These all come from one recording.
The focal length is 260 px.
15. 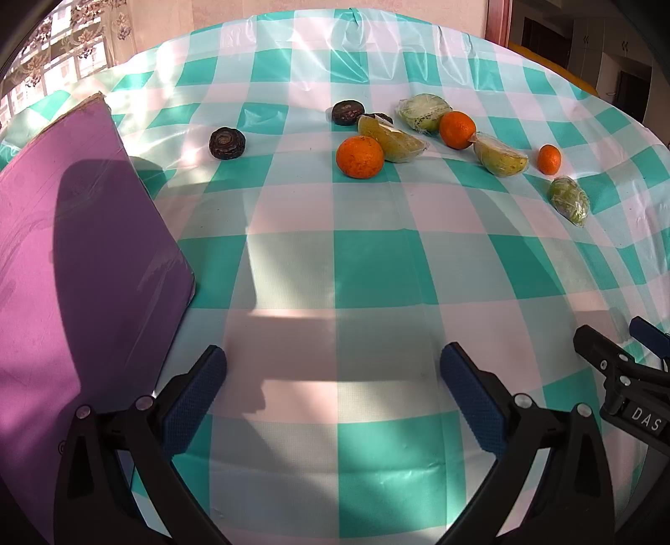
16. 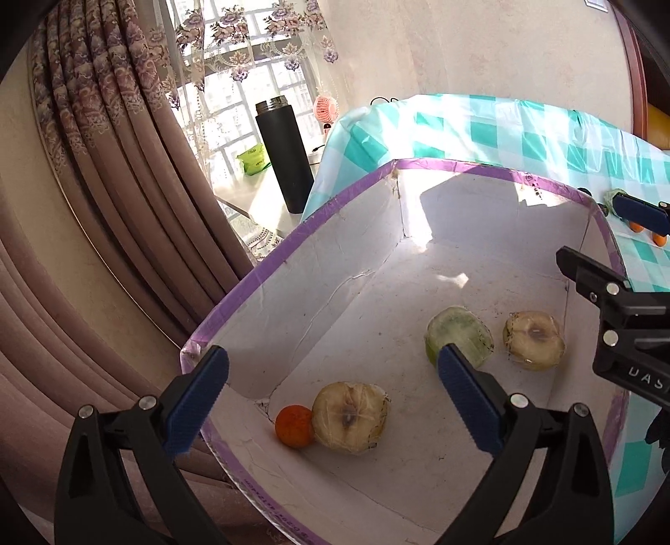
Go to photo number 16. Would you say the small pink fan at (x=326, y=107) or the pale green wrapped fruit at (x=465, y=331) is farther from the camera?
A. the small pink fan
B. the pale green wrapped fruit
A

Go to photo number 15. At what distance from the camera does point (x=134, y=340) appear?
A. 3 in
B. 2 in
A

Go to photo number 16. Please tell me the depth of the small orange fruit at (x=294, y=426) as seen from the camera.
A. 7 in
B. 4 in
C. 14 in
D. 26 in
A

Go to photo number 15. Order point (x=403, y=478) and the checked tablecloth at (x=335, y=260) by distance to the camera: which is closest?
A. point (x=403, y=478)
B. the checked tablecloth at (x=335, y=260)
A

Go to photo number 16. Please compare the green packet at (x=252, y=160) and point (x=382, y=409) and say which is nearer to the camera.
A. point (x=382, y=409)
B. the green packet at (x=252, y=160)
A

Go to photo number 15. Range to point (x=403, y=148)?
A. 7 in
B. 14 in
A

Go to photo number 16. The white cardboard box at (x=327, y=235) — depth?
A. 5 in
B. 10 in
B

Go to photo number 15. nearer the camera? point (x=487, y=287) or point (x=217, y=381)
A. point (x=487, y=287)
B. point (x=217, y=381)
B

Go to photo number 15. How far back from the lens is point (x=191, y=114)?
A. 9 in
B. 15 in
A

